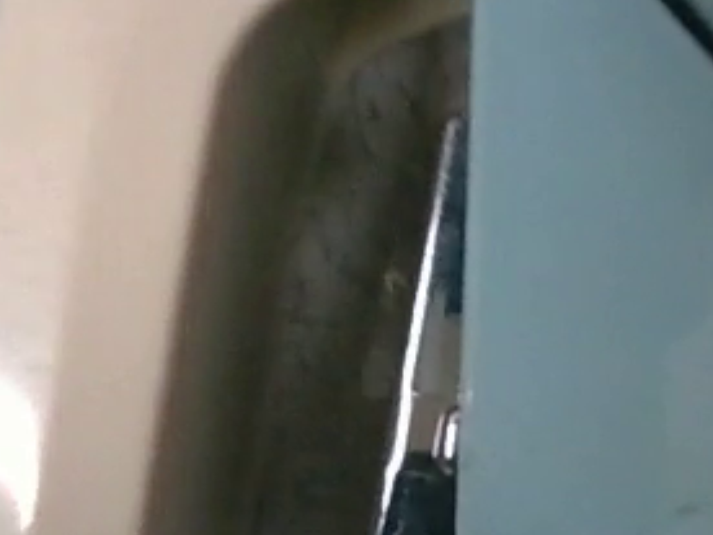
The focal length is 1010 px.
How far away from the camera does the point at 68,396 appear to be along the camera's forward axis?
0.182 feet

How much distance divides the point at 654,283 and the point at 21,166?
34 mm

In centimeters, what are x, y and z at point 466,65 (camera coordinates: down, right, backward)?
(-1.8, 1.0, -8.9)

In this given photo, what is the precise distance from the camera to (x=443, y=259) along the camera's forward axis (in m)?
0.084

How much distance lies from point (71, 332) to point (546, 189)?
26mm

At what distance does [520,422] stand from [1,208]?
30mm

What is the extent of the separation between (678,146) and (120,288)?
0.030 meters

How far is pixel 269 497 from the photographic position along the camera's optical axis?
0.095 metres

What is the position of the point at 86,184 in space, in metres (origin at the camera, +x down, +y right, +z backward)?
(-0.004, -0.013, -0.054)

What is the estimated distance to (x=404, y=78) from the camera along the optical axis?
90 millimetres

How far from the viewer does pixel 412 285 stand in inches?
3.56

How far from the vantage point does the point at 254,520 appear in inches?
3.62

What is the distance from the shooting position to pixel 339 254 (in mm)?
92

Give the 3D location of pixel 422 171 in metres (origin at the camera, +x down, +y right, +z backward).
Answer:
(-0.008, 0.006, -0.090)

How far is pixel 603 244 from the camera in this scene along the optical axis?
0.180 feet

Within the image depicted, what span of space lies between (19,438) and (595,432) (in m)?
0.031

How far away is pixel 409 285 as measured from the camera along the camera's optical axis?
3.58 inches
